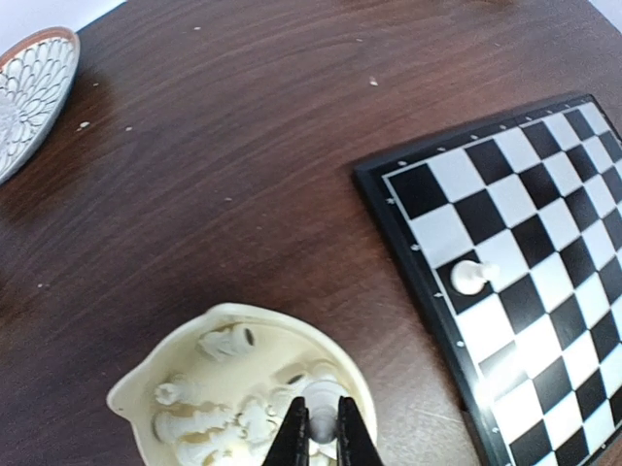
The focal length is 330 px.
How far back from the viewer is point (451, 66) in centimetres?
24.6

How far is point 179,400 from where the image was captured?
0.159 meters

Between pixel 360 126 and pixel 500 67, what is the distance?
6.62 inches

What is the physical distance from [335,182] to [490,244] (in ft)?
0.356

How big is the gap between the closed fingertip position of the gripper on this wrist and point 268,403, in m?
0.087

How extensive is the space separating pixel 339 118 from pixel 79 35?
1.111 ft

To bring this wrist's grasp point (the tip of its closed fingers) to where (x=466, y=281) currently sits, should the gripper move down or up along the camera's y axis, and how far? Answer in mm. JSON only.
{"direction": "up", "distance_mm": 31}

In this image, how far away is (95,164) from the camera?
0.705 feet

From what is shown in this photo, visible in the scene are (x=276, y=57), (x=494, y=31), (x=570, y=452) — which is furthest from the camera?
(x=494, y=31)

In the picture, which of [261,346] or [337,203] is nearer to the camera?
[261,346]

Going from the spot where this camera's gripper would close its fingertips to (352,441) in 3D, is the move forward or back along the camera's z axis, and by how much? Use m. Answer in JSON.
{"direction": "back", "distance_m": 0.026}

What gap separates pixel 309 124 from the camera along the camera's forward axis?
225mm

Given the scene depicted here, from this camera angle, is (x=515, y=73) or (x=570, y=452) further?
(x=515, y=73)

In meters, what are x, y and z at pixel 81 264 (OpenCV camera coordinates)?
(-0.174, 0.016, 0.195)

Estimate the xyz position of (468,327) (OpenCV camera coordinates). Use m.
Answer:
(0.087, 0.050, 0.175)

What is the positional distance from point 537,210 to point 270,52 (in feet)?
0.801

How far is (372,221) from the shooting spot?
20.7cm

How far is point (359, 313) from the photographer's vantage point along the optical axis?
0.192m

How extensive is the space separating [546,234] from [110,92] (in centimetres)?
37.4

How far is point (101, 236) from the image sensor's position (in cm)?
20.0

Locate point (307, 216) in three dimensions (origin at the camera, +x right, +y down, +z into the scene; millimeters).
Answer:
(-8, -16, 207)

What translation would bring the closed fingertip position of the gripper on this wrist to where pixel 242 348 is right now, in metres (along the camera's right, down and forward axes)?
(-0.042, 0.003, 0.070)

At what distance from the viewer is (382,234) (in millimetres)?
205

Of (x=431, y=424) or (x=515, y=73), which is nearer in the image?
(x=431, y=424)

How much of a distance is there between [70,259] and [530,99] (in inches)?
16.20

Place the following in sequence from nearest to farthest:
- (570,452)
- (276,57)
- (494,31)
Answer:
(570,452), (276,57), (494,31)

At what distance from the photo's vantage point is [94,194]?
0.208 meters
